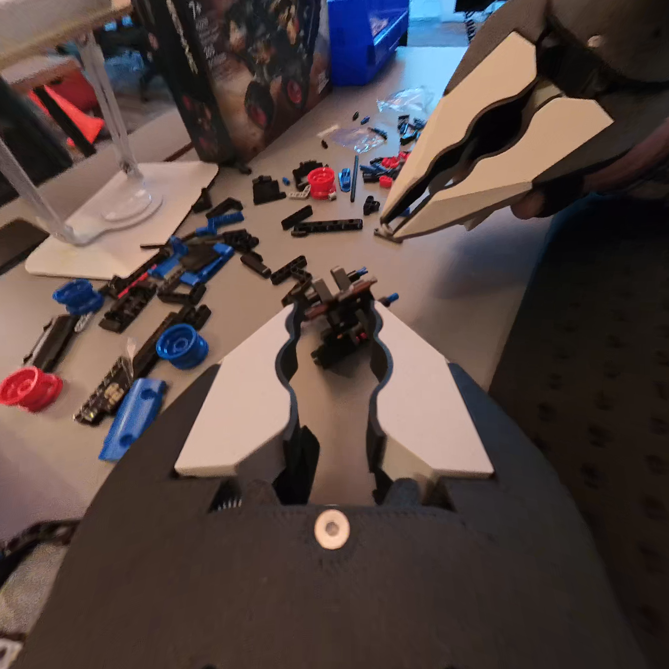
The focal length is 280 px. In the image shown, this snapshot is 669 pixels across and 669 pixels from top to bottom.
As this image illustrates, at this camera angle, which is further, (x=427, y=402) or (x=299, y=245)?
(x=299, y=245)

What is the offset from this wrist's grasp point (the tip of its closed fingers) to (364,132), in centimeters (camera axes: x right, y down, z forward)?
(4.2, -26.7, 24.1)

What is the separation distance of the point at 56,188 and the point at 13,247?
138 millimetres

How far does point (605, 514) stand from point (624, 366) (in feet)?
0.275

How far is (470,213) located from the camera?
0.446 ft

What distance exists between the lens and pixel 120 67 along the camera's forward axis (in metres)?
3.549

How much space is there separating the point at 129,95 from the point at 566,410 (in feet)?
14.909

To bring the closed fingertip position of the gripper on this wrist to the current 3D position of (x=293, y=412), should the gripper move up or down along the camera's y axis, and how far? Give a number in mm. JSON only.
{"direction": "down", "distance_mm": 37}

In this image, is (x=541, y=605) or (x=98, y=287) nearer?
(x=541, y=605)

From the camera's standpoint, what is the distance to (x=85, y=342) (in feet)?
0.822

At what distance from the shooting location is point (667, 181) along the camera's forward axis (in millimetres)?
203

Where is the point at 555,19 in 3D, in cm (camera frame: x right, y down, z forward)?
(9.9, -14.2, 12.6)

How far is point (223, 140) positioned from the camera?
0.357 meters

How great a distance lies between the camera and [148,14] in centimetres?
27.6

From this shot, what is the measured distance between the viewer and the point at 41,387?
0.213 meters

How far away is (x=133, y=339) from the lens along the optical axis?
0.728 ft

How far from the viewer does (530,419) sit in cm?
15.3

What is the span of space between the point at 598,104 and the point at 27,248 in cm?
54.0

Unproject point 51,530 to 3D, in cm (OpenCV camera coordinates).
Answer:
(-14.3, 9.9, 14.2)

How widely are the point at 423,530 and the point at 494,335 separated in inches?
7.35

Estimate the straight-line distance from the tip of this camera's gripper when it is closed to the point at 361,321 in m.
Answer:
0.020

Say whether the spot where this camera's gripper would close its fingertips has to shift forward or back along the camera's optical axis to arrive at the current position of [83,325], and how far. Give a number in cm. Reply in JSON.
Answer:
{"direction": "forward", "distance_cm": 10.5}

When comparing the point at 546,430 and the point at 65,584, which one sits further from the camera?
the point at 546,430

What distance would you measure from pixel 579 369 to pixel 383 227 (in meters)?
0.141

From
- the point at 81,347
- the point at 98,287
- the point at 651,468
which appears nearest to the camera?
the point at 651,468

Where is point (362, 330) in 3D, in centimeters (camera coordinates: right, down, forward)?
(1.7, -0.2, 16.7)

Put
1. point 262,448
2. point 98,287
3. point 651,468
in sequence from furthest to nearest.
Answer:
1. point 98,287
2. point 651,468
3. point 262,448
